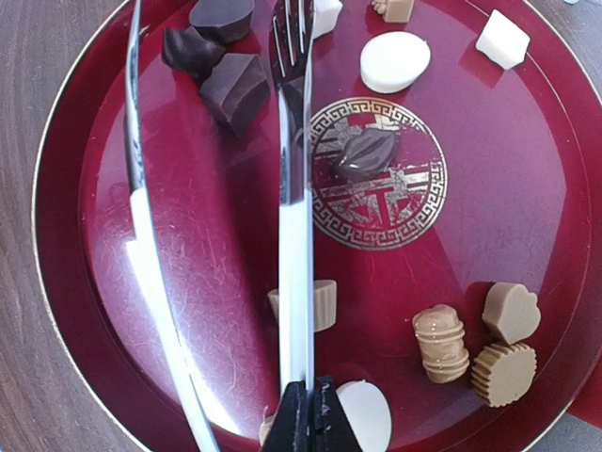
The dark brown chocolate at (367, 154) is approximately 0.8 in in width.
The estimated depth of the round red plate from the camera is 5.3 in.
The dark brown chocolate at (367, 154) sits 4.9 in from the camera.
